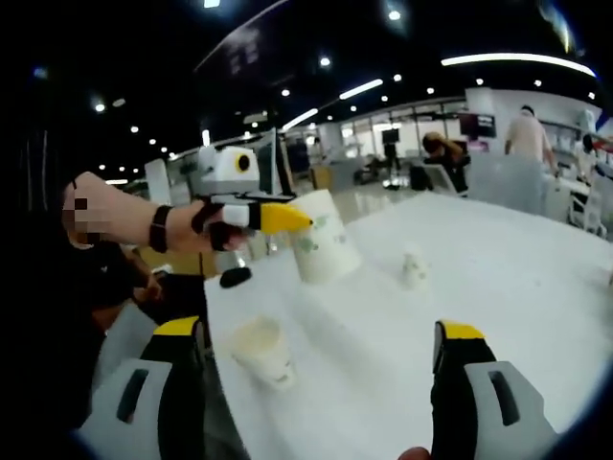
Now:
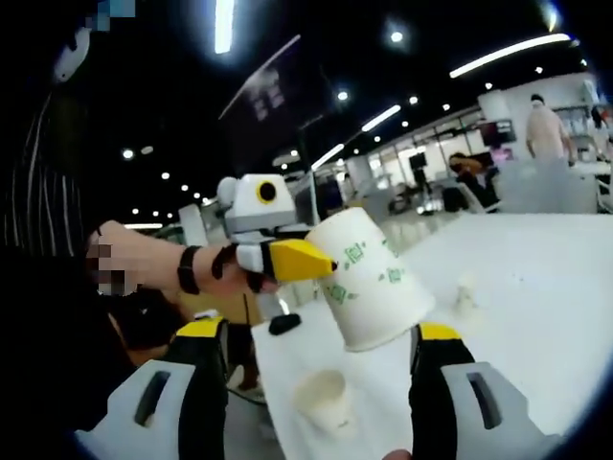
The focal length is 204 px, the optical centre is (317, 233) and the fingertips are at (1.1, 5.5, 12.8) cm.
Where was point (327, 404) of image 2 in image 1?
[260, 352]
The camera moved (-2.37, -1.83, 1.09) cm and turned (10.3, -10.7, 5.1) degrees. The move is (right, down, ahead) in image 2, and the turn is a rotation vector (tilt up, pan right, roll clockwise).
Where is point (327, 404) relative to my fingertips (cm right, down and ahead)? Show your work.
Same point in image 1: (260, 352)
Lens distortion: too large to triangulate
Depth ≈ 15.8 cm
Right of the camera ≈ 1.0 cm
Down from the camera ≈ 18.2 cm
Offset = (right, down, depth) − fingertips = (1.0, 18.2, 15.8) − (1.1, 5.5, 12.8) = (-0.1, 12.7, 3.0) cm
Is that point where the fingertips would close? no
